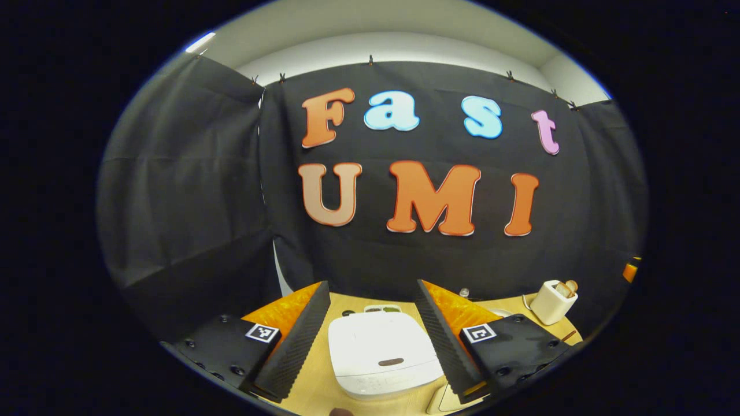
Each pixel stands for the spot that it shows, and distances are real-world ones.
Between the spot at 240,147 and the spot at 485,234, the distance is 1.234 m.
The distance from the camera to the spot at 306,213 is 0.907 m.
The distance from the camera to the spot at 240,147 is 0.704 m.
